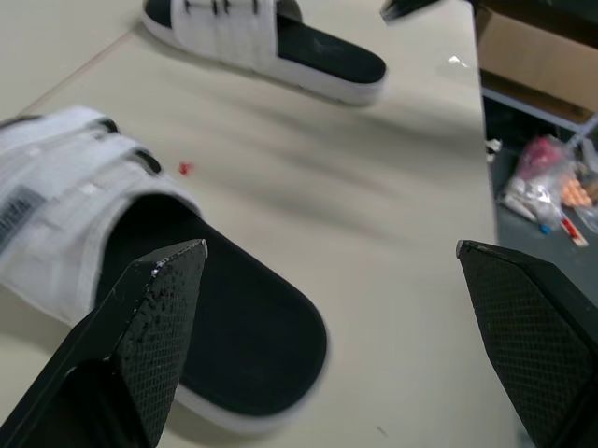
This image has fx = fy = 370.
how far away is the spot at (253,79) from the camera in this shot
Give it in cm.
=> I'd estimate 37.1 cm.
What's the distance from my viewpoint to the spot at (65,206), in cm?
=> Looks like 16.3 cm.
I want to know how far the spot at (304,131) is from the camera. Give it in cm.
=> Roughly 33.8 cm.
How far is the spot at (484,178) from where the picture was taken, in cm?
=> I'd say 35.8 cm.
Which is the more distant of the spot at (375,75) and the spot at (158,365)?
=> The spot at (375,75) is more distant.
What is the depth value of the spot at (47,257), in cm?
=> It's roughly 16.0 cm from the lens.
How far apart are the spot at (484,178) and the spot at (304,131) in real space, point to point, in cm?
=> They're about 18.3 cm apart.
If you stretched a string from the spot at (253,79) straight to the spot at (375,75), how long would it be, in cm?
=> That's roughly 12.4 cm.
